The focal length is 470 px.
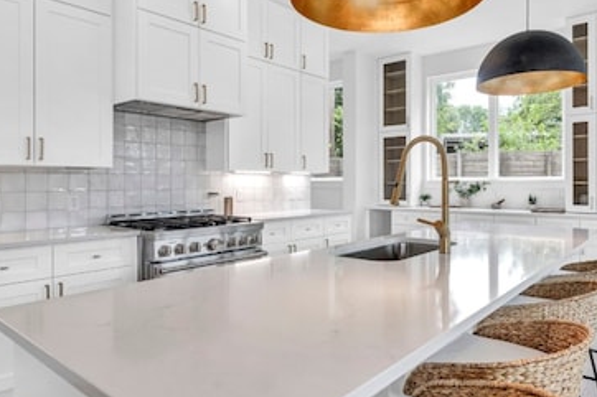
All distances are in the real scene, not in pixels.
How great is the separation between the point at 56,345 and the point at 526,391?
37.0 inches

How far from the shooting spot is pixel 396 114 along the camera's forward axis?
5.75 meters

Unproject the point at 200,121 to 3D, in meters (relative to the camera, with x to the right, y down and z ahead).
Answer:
(-0.78, -0.64, 3.94)

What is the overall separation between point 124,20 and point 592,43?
406 cm

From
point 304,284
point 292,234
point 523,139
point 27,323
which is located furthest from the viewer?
point 523,139

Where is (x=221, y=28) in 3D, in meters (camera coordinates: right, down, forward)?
(-0.55, -1.28, 3.56)

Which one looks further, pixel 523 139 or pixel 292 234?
pixel 523 139

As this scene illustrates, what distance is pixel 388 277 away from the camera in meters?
1.50

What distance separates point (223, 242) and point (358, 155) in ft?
9.48

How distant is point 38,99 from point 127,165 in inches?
30.9

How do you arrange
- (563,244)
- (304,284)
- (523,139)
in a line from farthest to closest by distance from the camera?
(523,139) → (563,244) → (304,284)

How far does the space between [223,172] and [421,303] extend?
121 inches

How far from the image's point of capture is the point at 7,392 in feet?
8.55

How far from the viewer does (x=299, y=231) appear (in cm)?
414

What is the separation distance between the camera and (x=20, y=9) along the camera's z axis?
2.78m

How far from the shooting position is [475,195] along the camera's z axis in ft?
17.6

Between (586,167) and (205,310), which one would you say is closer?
(205,310)

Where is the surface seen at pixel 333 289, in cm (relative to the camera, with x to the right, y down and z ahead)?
(11, 26, 136)

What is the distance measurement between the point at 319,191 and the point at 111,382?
5.92m

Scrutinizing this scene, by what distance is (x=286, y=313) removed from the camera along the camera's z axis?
44.7 inches

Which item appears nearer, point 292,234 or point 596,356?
point 596,356

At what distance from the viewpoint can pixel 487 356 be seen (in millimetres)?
1390

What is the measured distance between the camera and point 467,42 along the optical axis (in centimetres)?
522
